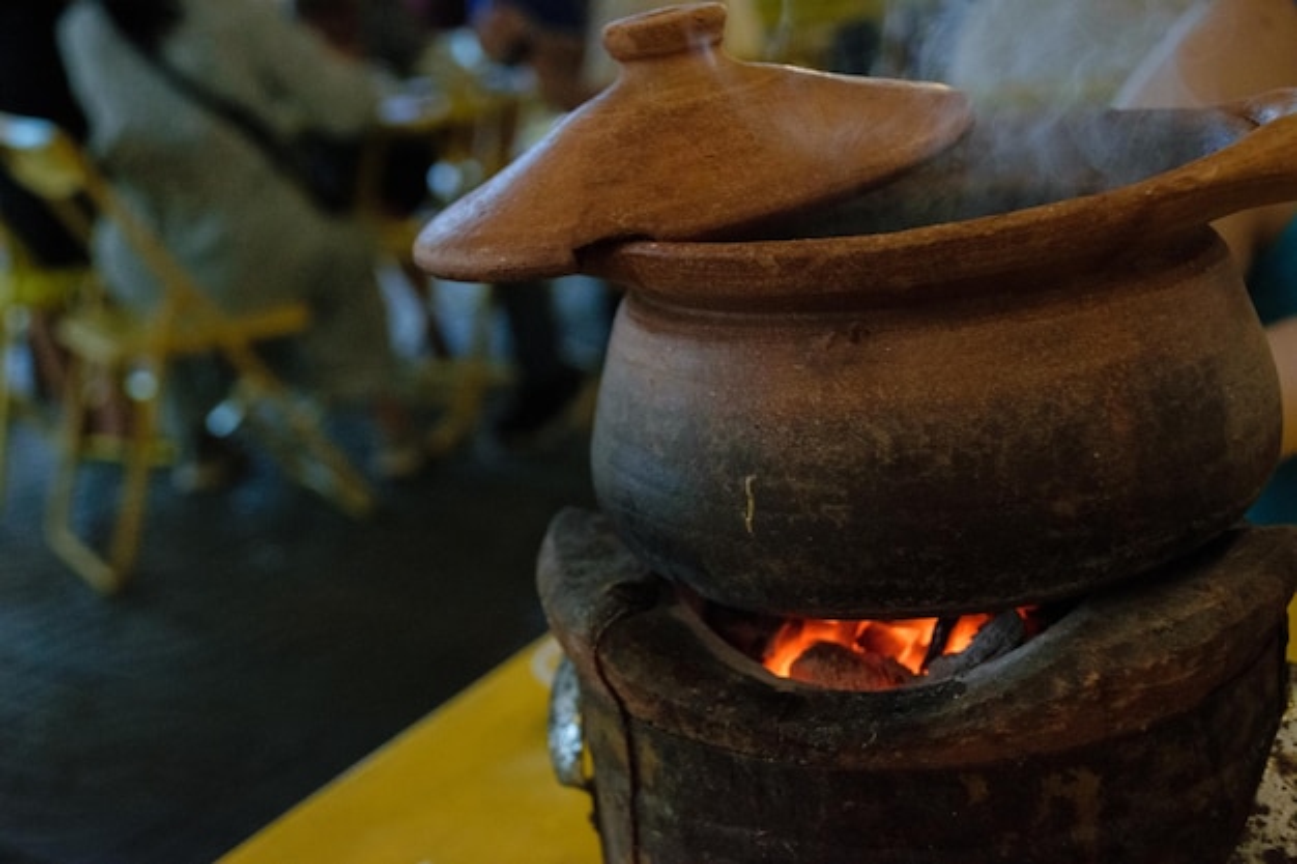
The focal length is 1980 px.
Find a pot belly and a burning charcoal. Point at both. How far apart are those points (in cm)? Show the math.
Pot belly: at (941, 442), depth ≈ 55.3 cm
Burning charcoal: at (848, 670), depth ≈ 61.7 cm
Gap in the image plane ≈ 7.4 cm
Depth gap = 61.7 - 55.3 = 6.4 cm
Total distance = sqrt(gap in the image plane^2 + depth gap^2) = sqrt(7.4^2 + 6.4^2) = 9.8 cm
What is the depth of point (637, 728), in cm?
60.2
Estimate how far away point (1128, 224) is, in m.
0.532
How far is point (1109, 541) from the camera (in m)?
0.561
